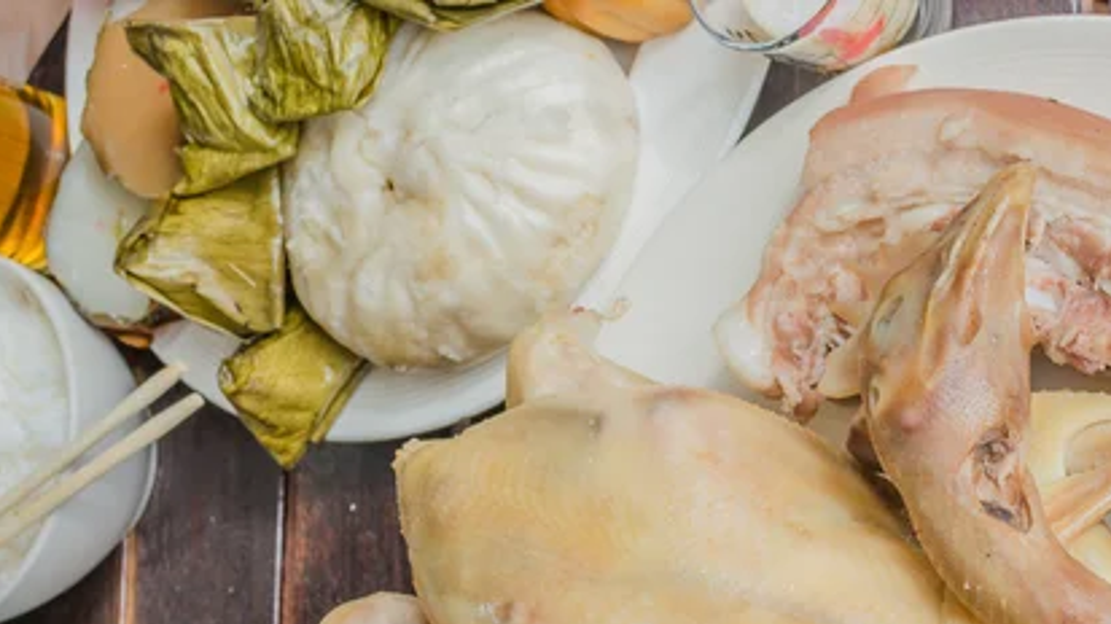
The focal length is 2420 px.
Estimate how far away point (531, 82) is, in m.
0.691
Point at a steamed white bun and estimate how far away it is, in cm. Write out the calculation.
Position in the image: (461, 192)
Edges: (321, 324), (606, 52)
Size in pixels = sqrt((606 - 321)^2 + (324 - 52)^2) = 394 px
Physical size: about 11.3 cm
Distance from the camera = focal length * physical size / size in pixels = 2420 * 11.3 / 394 = 69.4 cm
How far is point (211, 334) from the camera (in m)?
0.757
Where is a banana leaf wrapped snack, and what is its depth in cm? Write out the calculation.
Position in the image: (213, 98)
Edges: (181, 22), (246, 173)
Size in pixels = sqrt((246 - 181)^2 + (173 - 22)^2) = 164 px
Physical size: about 4.8 cm
Distance from the camera = focal length * physical size / size in pixels = 2420 * 4.8 / 164 = 70.8 cm
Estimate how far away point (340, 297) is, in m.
0.716
